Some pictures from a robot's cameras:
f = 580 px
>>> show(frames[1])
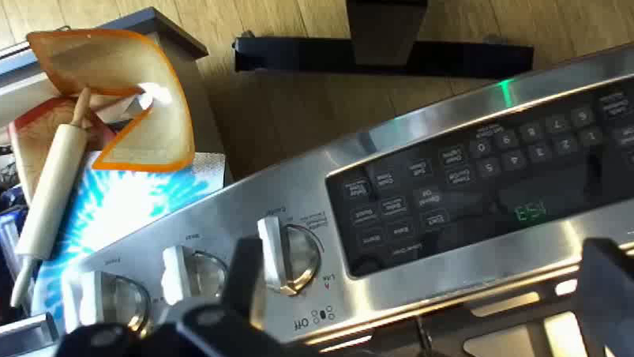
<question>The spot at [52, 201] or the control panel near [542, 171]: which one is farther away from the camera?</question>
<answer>spot at [52, 201]</answer>
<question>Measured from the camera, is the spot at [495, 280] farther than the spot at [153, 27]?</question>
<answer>nope</answer>
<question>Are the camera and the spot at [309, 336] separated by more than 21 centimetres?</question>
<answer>yep</answer>
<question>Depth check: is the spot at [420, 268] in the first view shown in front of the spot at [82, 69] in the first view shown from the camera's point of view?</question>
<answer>yep</answer>
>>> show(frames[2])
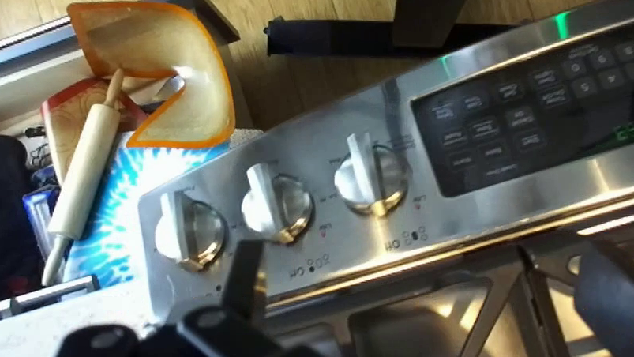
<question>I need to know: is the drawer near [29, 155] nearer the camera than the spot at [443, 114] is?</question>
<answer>nope</answer>
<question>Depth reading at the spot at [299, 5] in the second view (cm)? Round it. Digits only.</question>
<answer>141</answer>
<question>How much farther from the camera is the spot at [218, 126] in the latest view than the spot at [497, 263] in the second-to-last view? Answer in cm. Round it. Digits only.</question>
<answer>63</answer>
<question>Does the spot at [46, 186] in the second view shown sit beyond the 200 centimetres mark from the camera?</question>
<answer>nope</answer>
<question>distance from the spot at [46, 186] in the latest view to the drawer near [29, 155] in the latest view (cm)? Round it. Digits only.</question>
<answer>10</answer>
